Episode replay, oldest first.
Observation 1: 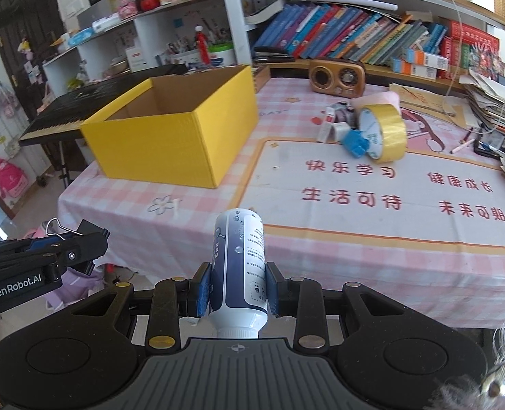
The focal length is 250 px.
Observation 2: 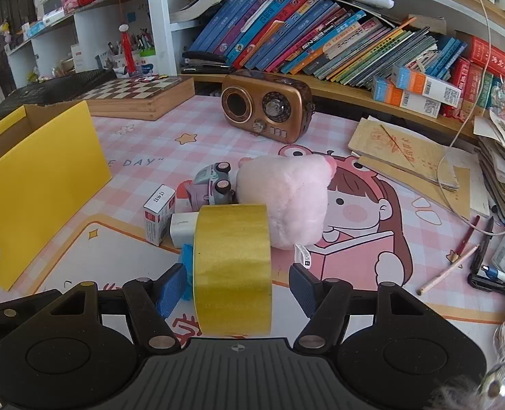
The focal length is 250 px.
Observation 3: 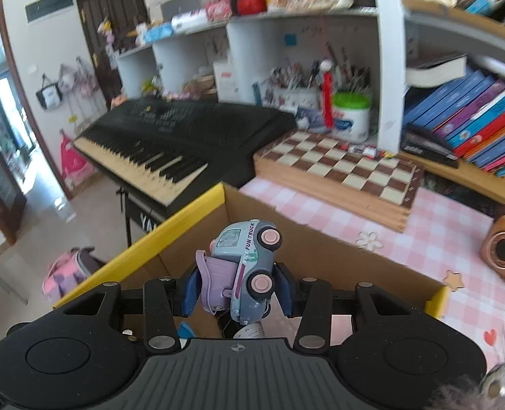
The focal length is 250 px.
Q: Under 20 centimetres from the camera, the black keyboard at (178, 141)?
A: No.
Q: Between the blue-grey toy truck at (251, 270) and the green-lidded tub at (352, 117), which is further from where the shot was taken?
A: The green-lidded tub.
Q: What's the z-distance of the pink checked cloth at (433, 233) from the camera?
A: 31.8 centimetres.
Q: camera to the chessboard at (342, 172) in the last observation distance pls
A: 38.8 centimetres.
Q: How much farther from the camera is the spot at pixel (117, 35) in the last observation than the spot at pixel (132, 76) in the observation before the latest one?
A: 69.2 centimetres.
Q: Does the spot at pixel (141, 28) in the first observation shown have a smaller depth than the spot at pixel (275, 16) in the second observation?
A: No.
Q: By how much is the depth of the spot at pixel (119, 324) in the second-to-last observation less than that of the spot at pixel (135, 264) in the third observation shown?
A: 5.1 centimetres.
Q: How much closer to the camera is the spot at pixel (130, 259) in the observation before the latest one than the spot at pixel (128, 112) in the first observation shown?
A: 22.6 centimetres.
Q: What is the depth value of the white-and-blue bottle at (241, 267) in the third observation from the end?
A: 12.5 centimetres.
